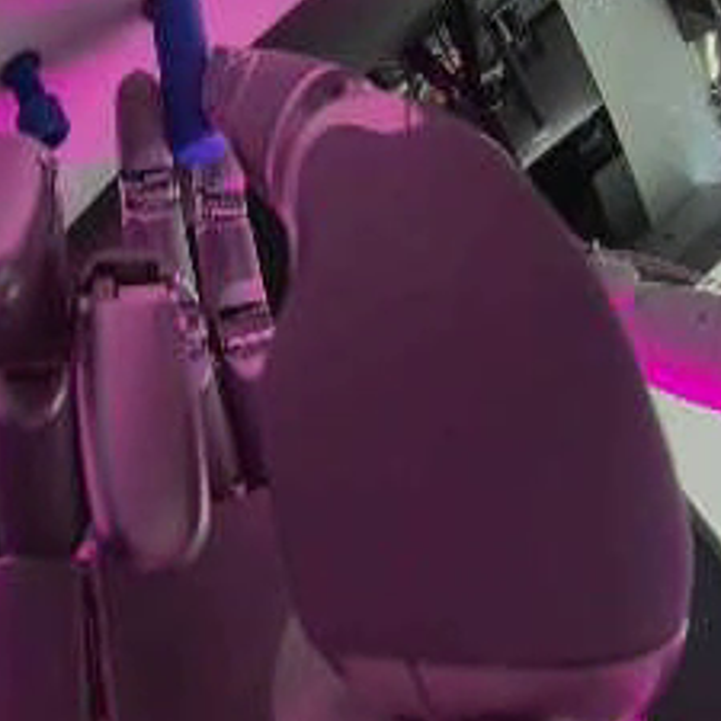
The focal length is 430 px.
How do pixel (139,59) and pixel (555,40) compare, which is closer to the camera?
Pixel (139,59), it seems.
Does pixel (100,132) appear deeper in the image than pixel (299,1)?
No.
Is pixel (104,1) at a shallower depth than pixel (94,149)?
Yes.
